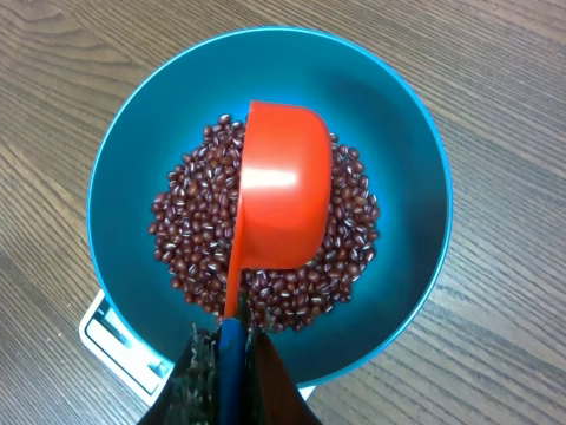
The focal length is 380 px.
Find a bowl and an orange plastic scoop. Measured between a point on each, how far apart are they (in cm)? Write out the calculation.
Bowl: pixel (283, 65), depth ≈ 20.4 cm
Orange plastic scoop: pixel (285, 169), depth ≈ 11.9 cm
Gap in the image plane ≈ 6.5 cm
Depth gap = 20.4 - 11.9 = 8.5 cm
Straight-line distance = √(gap in the image plane² + depth gap²) = √(6.5² + 8.5²) = 10.7 cm
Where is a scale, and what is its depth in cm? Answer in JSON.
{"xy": [120, 350], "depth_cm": 26.2}
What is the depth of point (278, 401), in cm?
6.1
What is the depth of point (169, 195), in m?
0.236
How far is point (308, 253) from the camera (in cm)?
13.1
